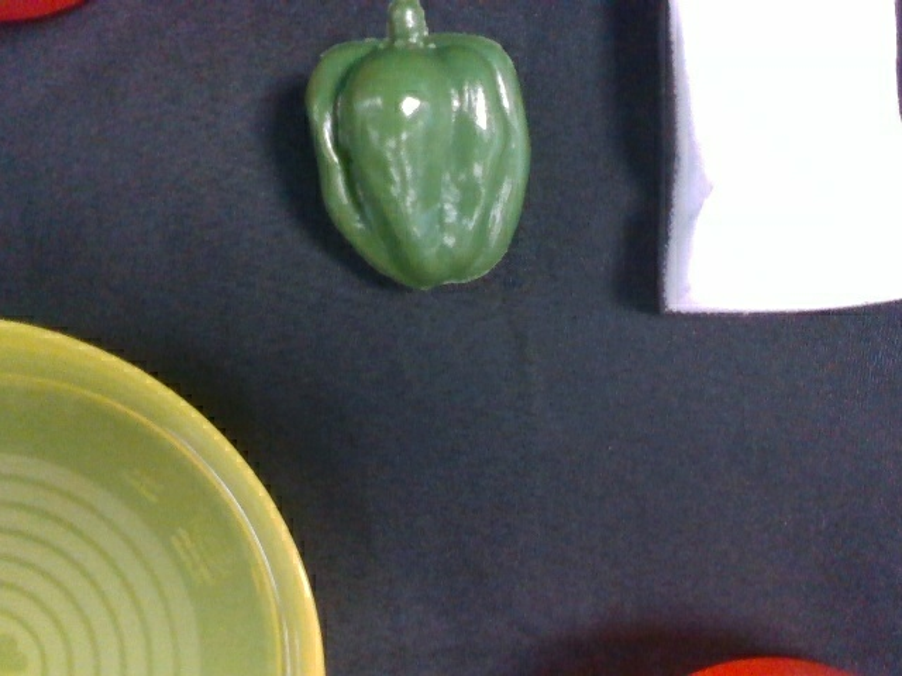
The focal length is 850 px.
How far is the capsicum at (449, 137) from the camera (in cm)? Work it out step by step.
Physical size ~ 5.0 cm
Edge pixels: (317, 162), (526, 123)
Size in pixels = sqrt((526 - 317)**2 + (162 - 123)**2) = 213 px
Depth = focal length * physical size / size in pixels = 850 * 5.0 / 213 = 20.0 cm
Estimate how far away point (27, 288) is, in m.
0.230
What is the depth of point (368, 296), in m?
0.229
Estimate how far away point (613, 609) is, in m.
0.229
